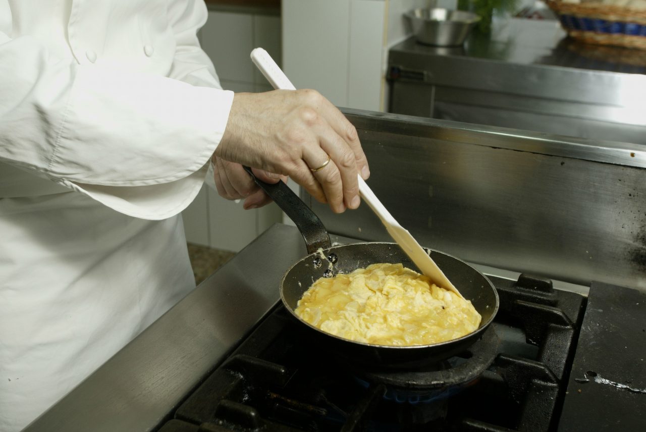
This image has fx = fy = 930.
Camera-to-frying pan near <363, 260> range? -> Roughly 1155 millimetres.
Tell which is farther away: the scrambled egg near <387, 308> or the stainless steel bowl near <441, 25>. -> That would be the stainless steel bowl.
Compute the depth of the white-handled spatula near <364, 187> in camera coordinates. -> It's roughly 1059 millimetres from the lens.
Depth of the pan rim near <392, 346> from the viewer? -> Its depth is about 910 millimetres.
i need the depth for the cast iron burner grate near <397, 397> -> That's 955 millimetres.
